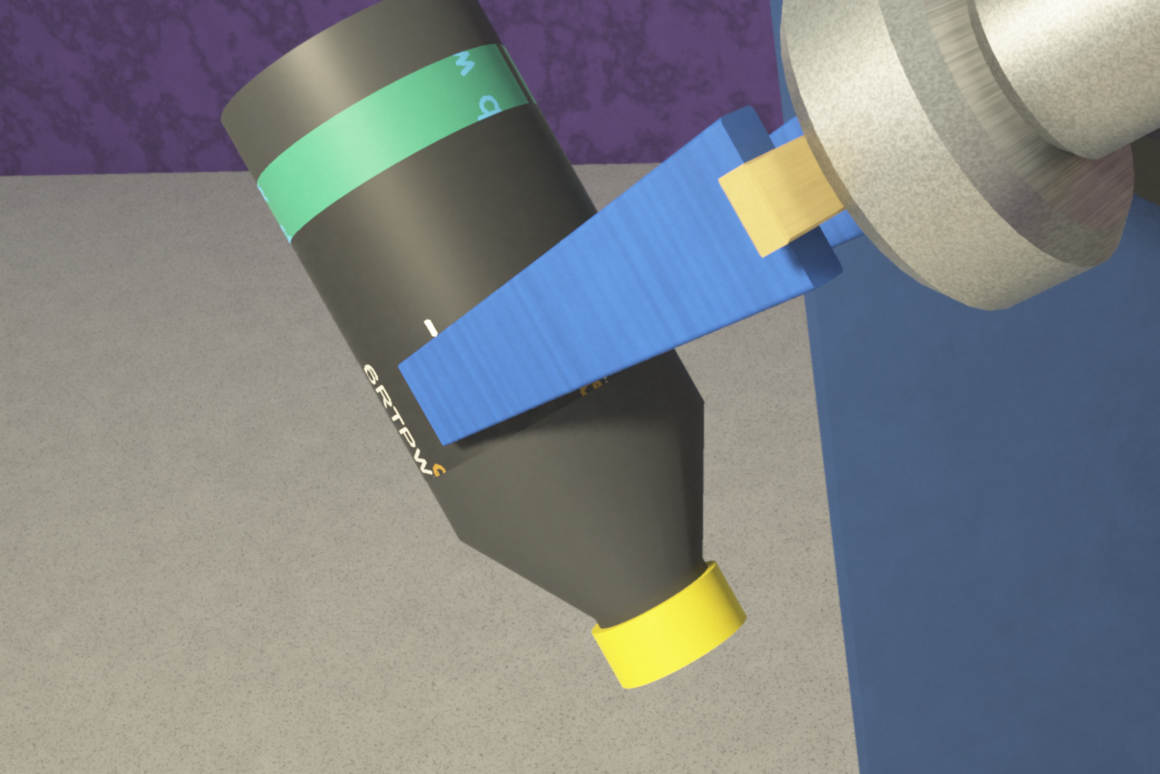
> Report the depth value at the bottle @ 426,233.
33.2 cm
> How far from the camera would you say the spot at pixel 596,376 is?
30.4 cm
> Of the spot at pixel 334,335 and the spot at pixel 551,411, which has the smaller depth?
the spot at pixel 551,411
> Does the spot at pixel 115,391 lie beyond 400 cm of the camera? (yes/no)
no
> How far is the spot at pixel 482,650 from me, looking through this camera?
207.9 cm
